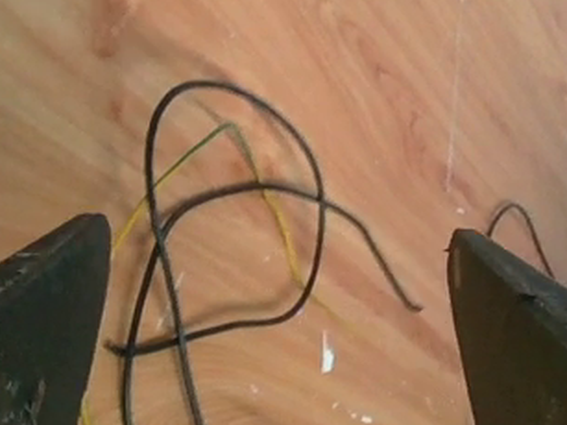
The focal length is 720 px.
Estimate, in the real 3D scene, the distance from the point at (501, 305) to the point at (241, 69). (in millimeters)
~189 mm
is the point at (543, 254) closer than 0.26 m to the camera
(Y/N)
N
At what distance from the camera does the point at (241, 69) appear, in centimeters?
~28.5 cm
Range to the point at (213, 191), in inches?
~10.5 in
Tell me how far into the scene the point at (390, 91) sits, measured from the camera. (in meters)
~0.379 m
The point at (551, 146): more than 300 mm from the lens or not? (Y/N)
Y
